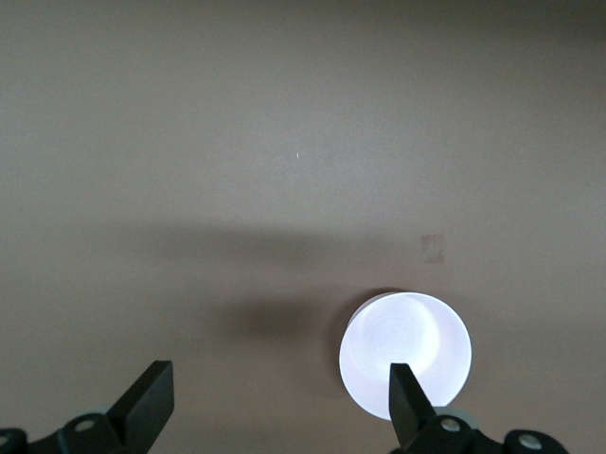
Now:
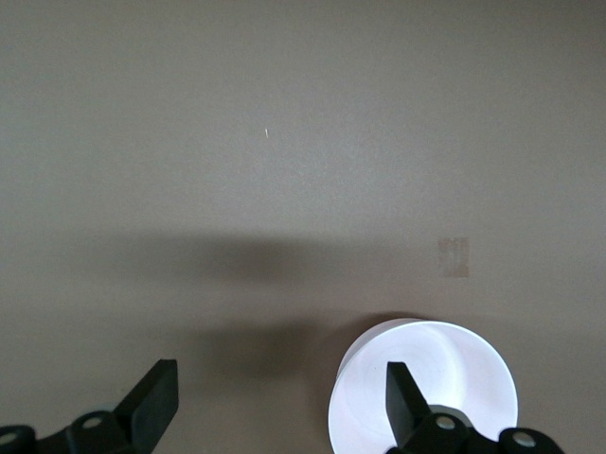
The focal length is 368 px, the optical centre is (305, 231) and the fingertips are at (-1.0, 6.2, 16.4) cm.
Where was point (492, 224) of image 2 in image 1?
[463, 225]
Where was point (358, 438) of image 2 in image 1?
[361, 378]
